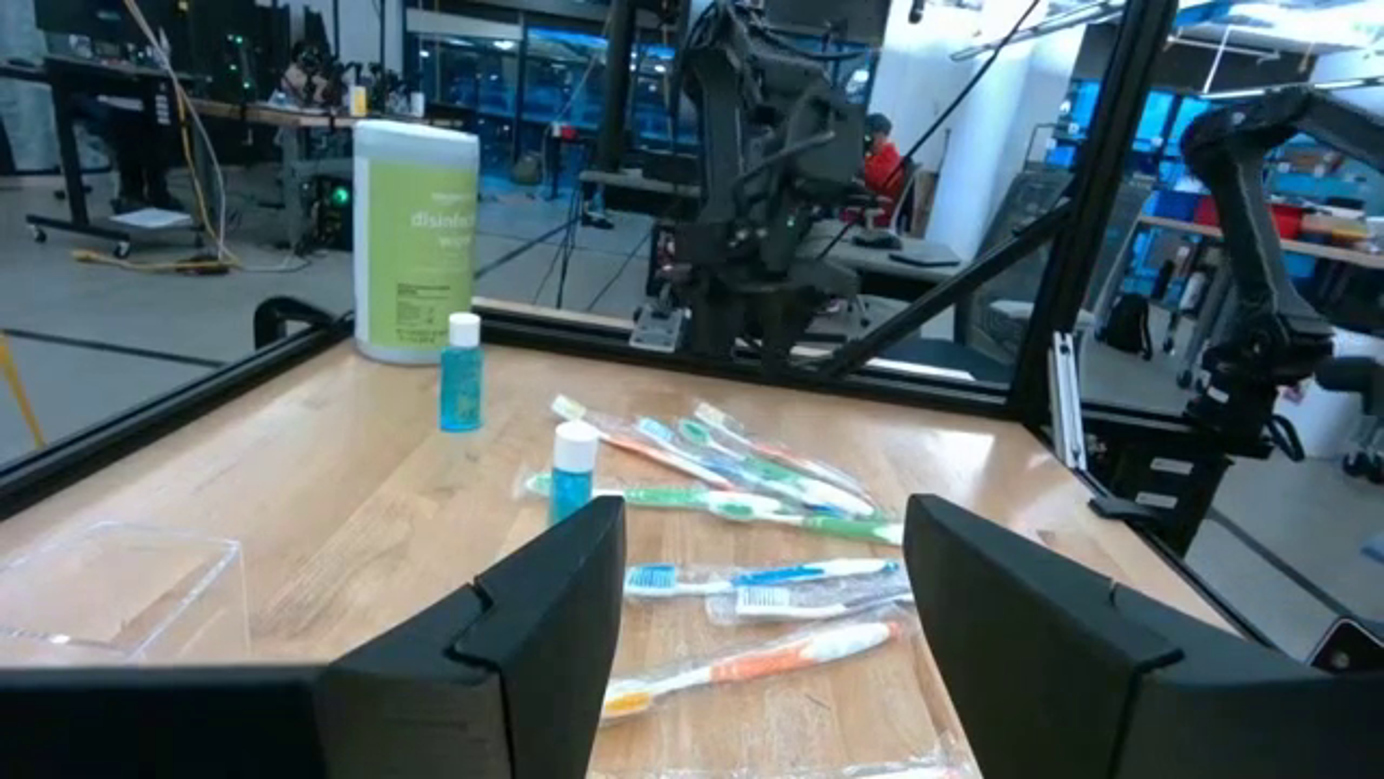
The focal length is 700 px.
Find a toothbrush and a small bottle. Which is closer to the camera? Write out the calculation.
Toothbrush: pixel (632, 693), depth: about 31.5 cm
Small bottle: pixel (459, 397), depth: about 53.8 cm
Compare the depths: 31.5 < 53.8
Closer: toothbrush
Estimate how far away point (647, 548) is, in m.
0.433
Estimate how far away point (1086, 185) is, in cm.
68.3
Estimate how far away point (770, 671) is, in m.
0.346
